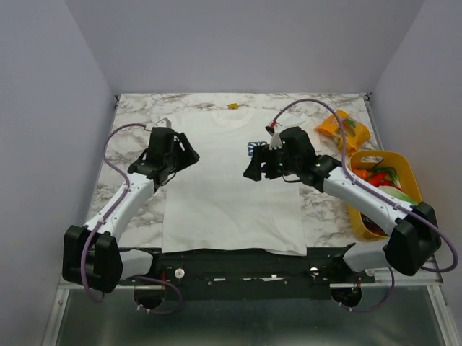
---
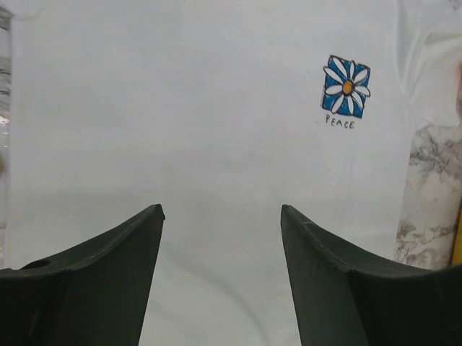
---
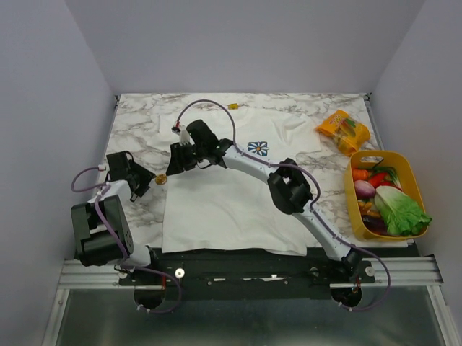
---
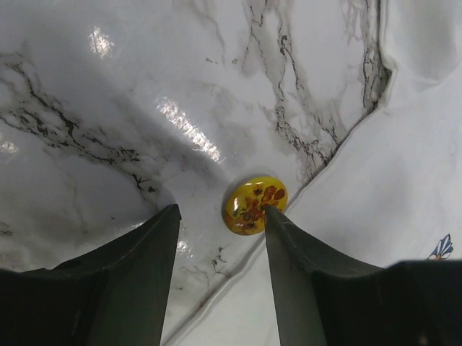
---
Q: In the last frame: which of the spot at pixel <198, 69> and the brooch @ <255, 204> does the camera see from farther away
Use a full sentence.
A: Given the spot at pixel <198, 69> and the brooch @ <255, 204>, the farther one from the lens is the brooch @ <255, 204>.
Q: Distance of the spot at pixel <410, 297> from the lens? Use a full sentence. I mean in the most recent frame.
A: The spot at pixel <410, 297> lies at roughly 3.2 centimetres from the camera.
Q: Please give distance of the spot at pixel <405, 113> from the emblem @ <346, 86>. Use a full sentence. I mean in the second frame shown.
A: In the real scene, the spot at pixel <405, 113> and the emblem @ <346, 86> are separated by 12.9 centimetres, point to point.
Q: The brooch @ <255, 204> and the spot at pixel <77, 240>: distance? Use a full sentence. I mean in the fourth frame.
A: The brooch @ <255, 204> and the spot at pixel <77, 240> sit about 9.7 centimetres from each other.
